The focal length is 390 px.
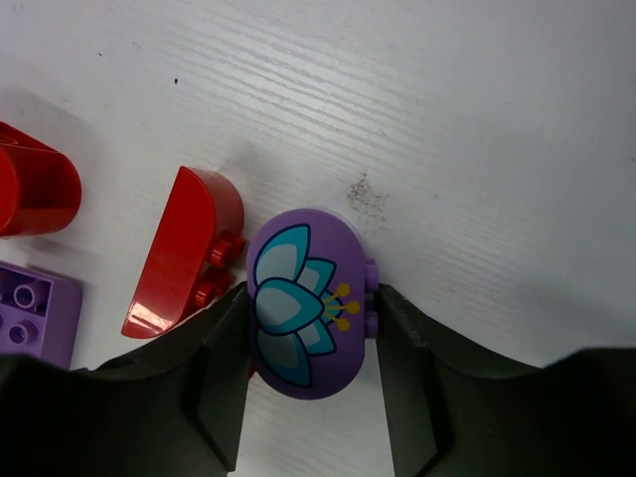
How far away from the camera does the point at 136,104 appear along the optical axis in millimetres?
160

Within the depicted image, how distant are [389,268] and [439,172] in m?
0.041

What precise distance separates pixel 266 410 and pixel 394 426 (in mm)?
73

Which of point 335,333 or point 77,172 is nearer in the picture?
point 335,333

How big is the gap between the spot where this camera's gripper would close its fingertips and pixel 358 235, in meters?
0.028

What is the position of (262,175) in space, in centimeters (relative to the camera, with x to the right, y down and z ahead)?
(-2.0, -2.4, 15.6)

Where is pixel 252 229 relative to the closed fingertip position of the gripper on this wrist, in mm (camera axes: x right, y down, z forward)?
(-25, -24, 9)

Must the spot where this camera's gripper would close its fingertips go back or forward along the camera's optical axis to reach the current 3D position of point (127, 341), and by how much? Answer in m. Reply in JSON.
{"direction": "forward", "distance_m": 0.020}

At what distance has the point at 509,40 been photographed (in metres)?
0.140

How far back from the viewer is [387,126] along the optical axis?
0.148 m

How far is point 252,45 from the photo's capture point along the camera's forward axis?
0.152m

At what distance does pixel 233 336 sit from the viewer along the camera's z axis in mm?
107

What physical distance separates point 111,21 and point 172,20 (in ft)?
0.086

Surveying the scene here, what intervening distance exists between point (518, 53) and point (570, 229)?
67 millimetres

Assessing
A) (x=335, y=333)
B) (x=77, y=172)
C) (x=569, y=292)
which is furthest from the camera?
(x=77, y=172)

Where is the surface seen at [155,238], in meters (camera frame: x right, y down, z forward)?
(-0.053, 0.001, 0.130)

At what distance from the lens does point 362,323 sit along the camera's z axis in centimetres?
12.2

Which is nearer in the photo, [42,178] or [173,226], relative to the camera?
[173,226]

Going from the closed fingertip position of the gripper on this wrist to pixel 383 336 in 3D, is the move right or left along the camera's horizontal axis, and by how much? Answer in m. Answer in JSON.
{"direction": "right", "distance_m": 0.021}

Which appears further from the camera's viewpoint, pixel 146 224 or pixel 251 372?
pixel 146 224

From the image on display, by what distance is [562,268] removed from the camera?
14.4cm

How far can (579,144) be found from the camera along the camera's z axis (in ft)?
0.460

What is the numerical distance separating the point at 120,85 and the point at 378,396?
16.5 centimetres

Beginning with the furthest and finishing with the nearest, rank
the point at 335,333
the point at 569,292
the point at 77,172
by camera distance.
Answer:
the point at 77,172, the point at 569,292, the point at 335,333

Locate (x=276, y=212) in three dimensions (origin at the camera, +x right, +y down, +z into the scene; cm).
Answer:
(-1.5, -1.0, 15.6)

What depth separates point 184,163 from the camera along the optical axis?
6.27 inches
